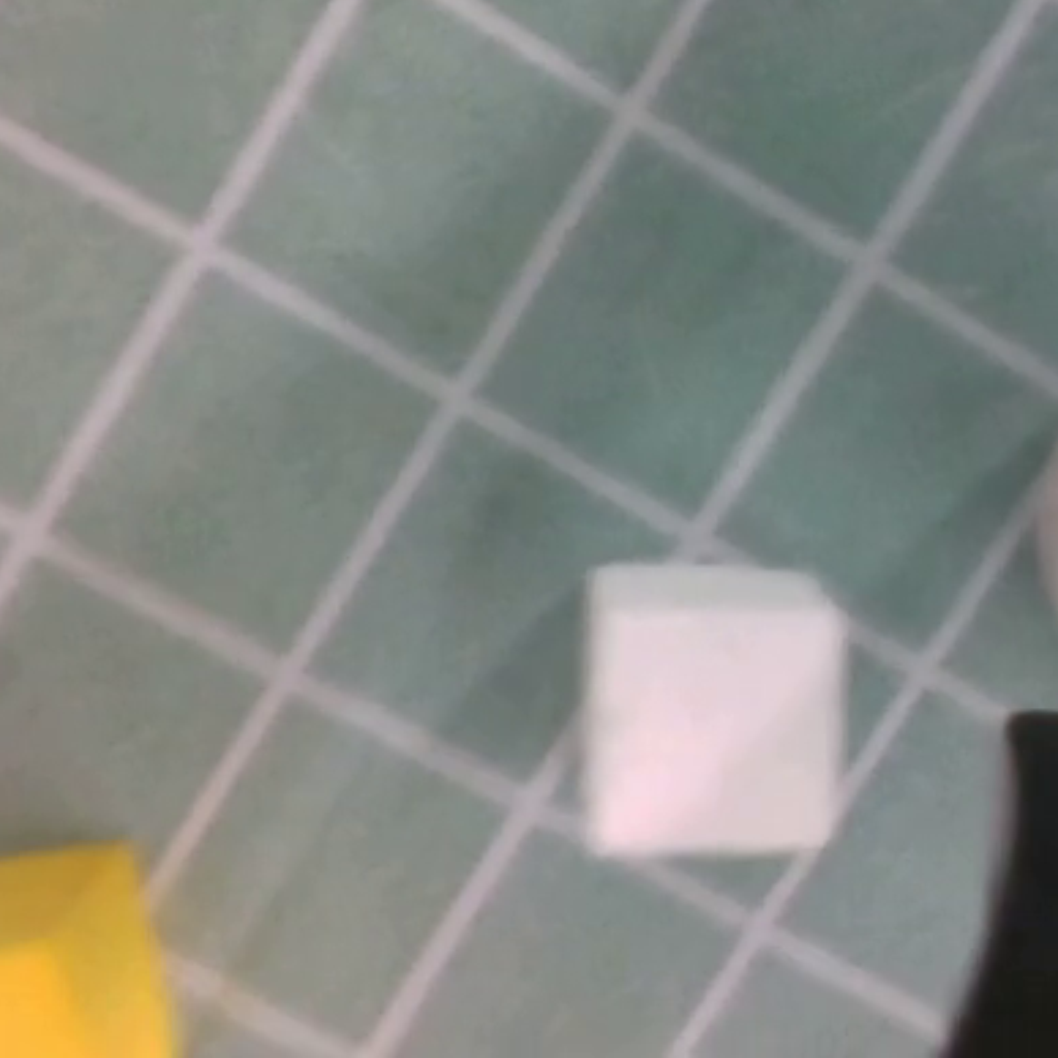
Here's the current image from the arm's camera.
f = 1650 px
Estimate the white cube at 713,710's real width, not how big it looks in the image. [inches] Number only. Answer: 1.4
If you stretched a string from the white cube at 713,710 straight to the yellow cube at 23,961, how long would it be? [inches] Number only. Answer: 3.6
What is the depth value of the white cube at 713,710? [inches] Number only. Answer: 8.8
